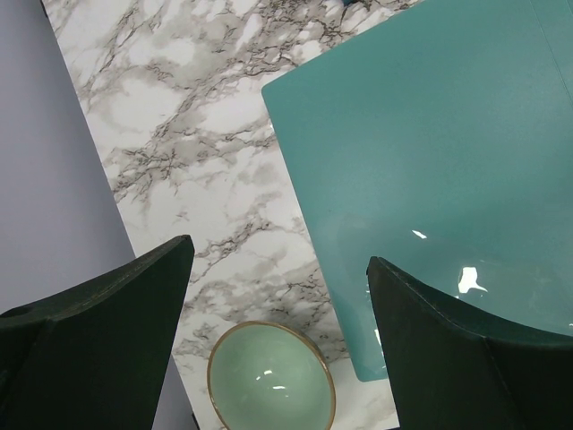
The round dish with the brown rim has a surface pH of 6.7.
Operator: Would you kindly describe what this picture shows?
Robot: Two dark gripper fingers are held over a marbled white surface with a large flat teal item and a round pale green dish with a brown rim.
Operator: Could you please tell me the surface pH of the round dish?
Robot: The round dish has a surface pH of 6.7.
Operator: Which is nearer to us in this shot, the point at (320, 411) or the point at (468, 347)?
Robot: The point at (468, 347) is in front.
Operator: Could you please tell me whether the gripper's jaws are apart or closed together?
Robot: They are apart.
